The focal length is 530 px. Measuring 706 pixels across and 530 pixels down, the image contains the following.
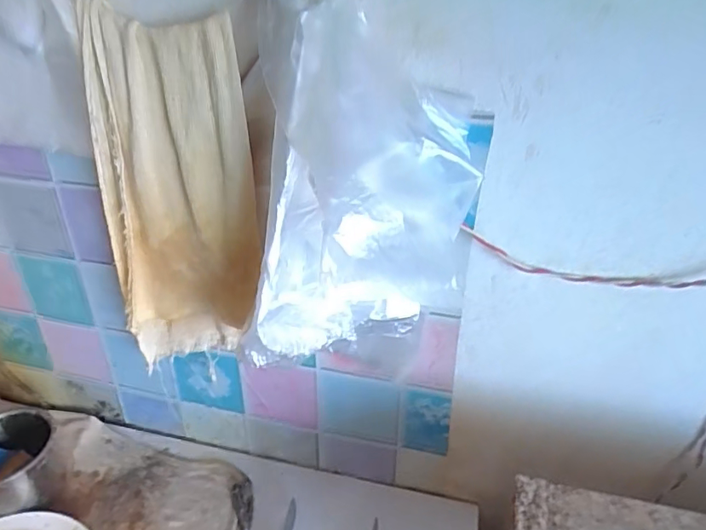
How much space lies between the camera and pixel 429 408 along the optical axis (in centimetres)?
59.8

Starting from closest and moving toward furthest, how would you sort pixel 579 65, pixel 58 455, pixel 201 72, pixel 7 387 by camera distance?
pixel 579 65, pixel 201 72, pixel 58 455, pixel 7 387

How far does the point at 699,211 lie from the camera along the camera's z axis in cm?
41.3

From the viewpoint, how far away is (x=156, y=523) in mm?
638

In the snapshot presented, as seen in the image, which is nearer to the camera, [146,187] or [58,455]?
[146,187]

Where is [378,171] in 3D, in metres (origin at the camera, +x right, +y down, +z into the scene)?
(0.018, -0.068, 0.379)

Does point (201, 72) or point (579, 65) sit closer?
point (579, 65)

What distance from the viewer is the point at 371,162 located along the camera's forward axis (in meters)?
0.38

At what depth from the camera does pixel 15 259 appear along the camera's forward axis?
67.0 cm

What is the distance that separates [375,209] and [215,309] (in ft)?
0.93

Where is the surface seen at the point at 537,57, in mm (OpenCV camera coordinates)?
(136, -153, 384)

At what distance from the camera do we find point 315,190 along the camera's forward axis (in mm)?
414

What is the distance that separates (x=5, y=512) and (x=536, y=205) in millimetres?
687

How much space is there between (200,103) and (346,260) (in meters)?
0.21

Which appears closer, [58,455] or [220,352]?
[220,352]

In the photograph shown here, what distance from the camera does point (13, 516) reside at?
0.62 m

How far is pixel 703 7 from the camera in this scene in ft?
1.16

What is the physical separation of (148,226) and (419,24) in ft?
1.04

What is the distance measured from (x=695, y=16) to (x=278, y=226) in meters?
0.33

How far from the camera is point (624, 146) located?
40.4 centimetres

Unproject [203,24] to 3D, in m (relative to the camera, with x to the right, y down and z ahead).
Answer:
(-0.116, -0.188, 0.404)

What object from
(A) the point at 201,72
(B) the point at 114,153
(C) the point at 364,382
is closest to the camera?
(A) the point at 201,72

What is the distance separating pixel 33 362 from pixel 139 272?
13.92 inches
